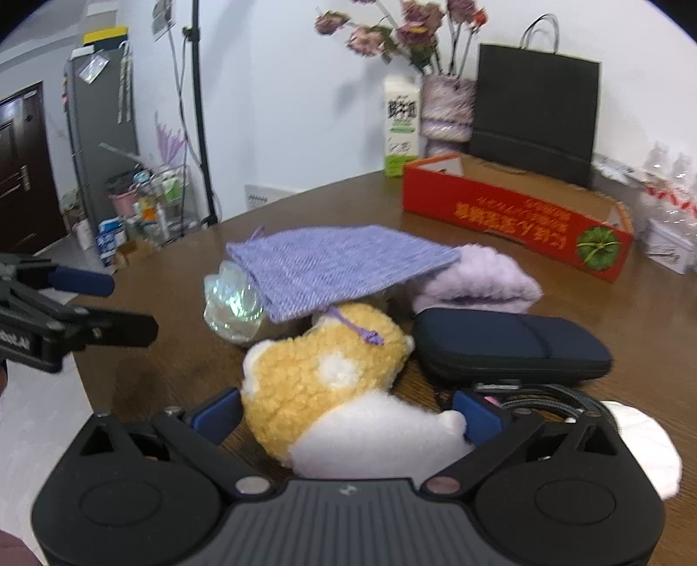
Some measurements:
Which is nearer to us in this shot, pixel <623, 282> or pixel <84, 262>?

pixel <623, 282>

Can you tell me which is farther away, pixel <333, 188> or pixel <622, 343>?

pixel <333, 188>

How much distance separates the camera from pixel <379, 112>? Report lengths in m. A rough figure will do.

about 0.75 meters

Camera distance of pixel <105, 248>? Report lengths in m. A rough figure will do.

about 1.94 meters

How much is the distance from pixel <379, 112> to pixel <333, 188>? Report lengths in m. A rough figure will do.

about 0.37 meters

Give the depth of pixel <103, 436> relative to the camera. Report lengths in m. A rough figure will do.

about 0.07 meters

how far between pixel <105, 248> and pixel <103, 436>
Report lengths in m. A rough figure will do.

about 2.66 meters

